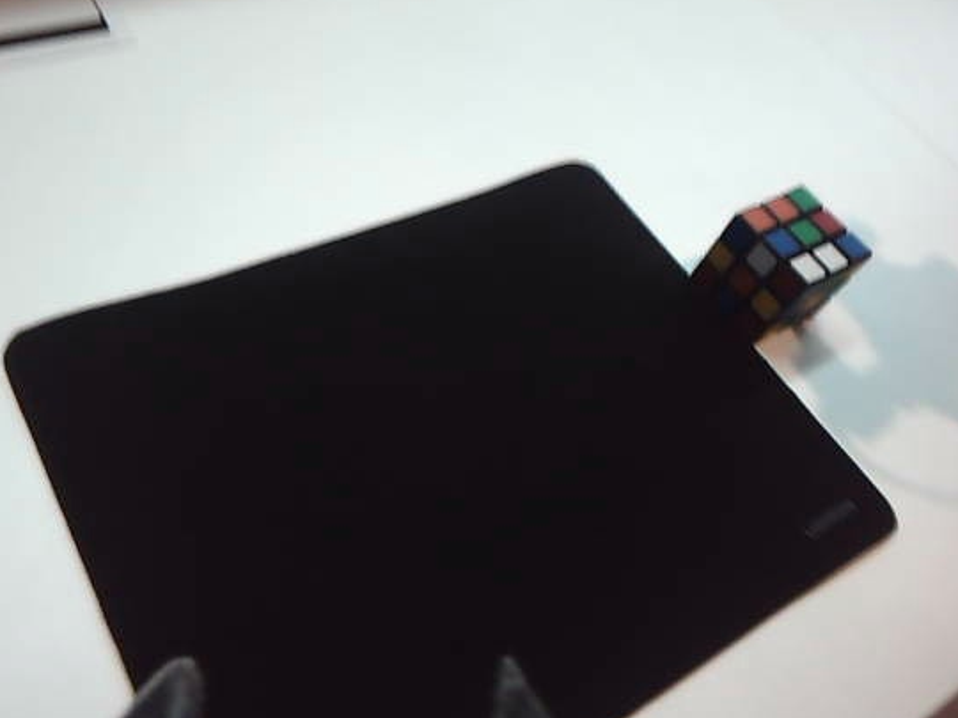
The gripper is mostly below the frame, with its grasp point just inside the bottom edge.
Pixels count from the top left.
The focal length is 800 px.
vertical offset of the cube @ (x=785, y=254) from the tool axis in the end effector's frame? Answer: Down by 7.5 centimetres
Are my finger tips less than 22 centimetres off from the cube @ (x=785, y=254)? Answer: Nope
